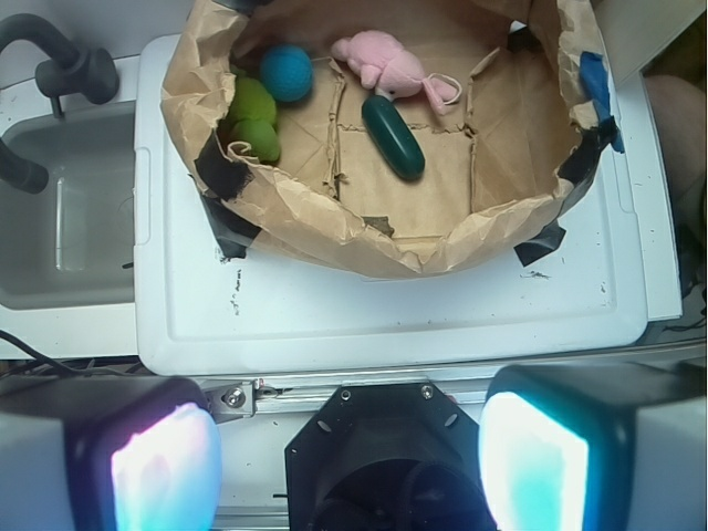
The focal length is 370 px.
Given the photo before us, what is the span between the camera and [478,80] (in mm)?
284

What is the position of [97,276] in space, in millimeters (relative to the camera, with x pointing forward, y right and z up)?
(373, -251, -5)

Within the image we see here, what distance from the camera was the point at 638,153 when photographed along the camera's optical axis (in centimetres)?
28.3

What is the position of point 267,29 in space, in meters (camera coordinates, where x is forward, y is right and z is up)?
(0.277, -0.054, 0.190)

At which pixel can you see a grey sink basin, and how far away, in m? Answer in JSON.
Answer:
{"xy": [66, 210], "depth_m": 0.383}

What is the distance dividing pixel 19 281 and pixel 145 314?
0.169 m

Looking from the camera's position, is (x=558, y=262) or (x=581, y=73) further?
(x=558, y=262)

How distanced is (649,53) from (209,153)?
0.324 metres

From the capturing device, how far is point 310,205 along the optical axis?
0.168m

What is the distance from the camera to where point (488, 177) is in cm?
27.8

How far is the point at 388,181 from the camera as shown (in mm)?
282

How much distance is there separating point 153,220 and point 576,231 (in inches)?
13.35

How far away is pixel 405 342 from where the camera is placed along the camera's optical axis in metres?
0.276

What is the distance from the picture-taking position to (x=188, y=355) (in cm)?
28.3

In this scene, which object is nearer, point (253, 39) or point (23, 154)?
point (253, 39)

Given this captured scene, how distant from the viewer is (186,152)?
0.186m

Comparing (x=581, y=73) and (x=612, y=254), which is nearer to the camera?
(x=581, y=73)

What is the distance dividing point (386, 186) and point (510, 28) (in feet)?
0.530
